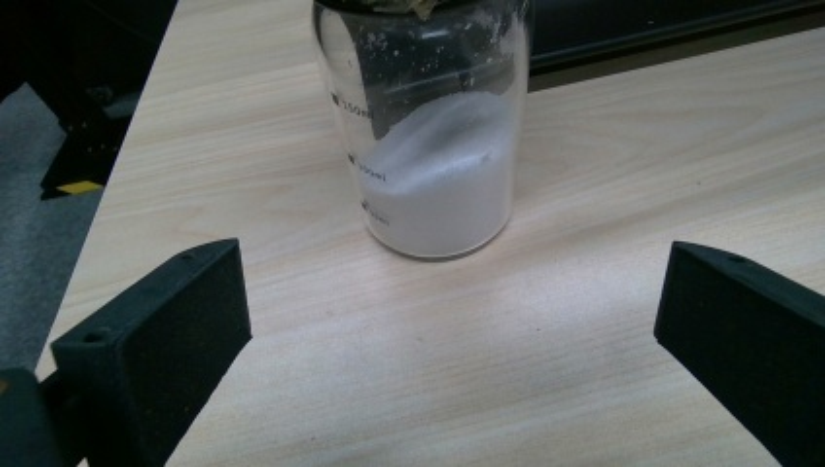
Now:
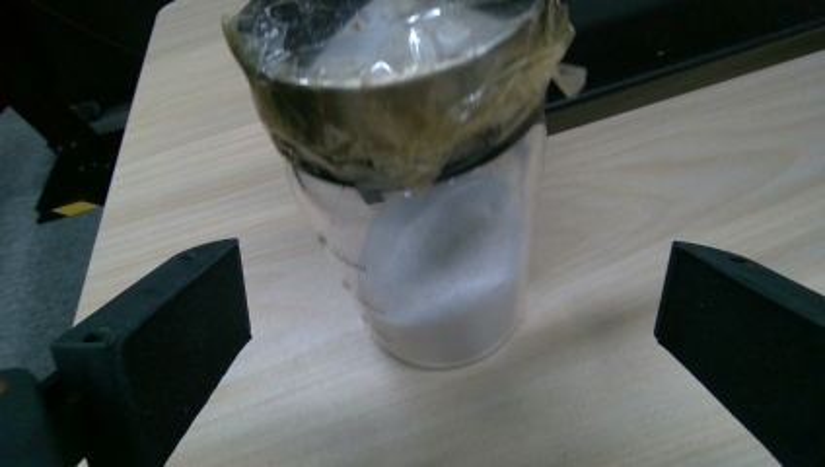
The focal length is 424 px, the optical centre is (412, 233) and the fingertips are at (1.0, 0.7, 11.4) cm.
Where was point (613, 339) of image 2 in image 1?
[590, 244]
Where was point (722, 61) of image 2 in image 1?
[706, 32]
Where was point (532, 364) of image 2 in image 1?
[513, 261]
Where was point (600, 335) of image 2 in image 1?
[578, 241]
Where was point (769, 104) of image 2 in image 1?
[746, 72]
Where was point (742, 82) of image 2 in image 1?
[723, 55]
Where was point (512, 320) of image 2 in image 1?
[498, 221]
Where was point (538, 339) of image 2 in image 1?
[520, 242]
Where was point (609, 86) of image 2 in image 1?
[600, 43]
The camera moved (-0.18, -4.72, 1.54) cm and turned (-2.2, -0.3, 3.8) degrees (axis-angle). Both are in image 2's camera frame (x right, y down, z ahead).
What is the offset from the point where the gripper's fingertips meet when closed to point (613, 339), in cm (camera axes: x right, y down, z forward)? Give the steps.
In image 1: (590, 244)
Lens distortion: small
Without the rotation = (590, 244) rotated by (2.2, 0.3, -3.8) degrees = (592, 216)
Parallax in y = 216 − 339 = -123 px
Pixels from centre = 216 − 233 = -17 px
Depth = (focal length × move down − pixels from centre × move ahead) ÷ parallax = (424 × (-4.72) − (-17) × 1.54) ÷ (-123) = (-2001.28 − (-26.18)) ÷ (-123) = -1975.1 ÷ (-123) = 16.1 cm
Right of the camera = (x − centre x) × depth ÷ focal length = (613 − 412) × 16.1 ÷ 424 = 7.6 cm
Down from the camera = (y − centre y) × depth ÷ focal length = (339 − 233) × 16.1 ÷ 424 = 4.0 cm
From the fingertips = (right, down, depth) − fingertips = (7.6, 4.0, 16.1) − (1.0, 0.7, 11.4) = (6.6, 3.3, 4.7) cm
Would closing now pinch that exact spot? no
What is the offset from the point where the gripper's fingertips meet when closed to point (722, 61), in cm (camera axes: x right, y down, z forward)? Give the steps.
In image 1: (706, 32)
Lens distortion: small
Without the rotation = (706, 32) rotated by (2.2, 0.3, -3.8) degrees = (700, -9)
Parallax in y = -9 − 61 = -70 px
Pixels from centre = -9 − 233 = -242 px
Depth = (focal length × move down − pixels from centre × move ahead) ÷ parallax = (424 × (-4.72) − (-242) × 1.54) ÷ (-70) = (-2001.28 − (-372.68)) ÷ (-70) = -1628.6 ÷ (-70) = 23.3 cm
Right of the camera ≈ 17.3 cm
Down from the camera ≈ -9.6 cm
From the fingertips = (right, down, depth) − fingertips = (17.3, -9.6, 23.3) − (1.0, 0.7, 11.4) = (16.3, -10.3, 11.9) cm
Would closing now pinch that exact spot? no
